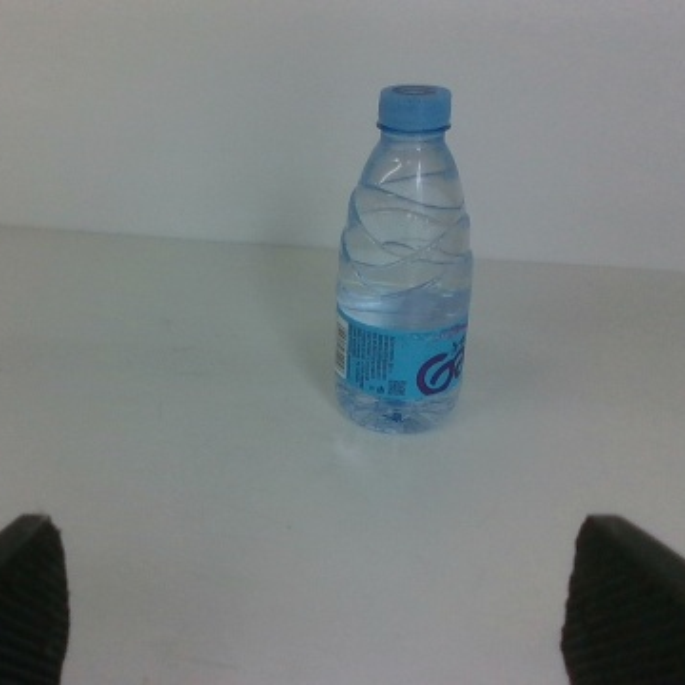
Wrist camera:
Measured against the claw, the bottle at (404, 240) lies right.
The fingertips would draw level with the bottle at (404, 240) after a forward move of 27.2 centimetres.
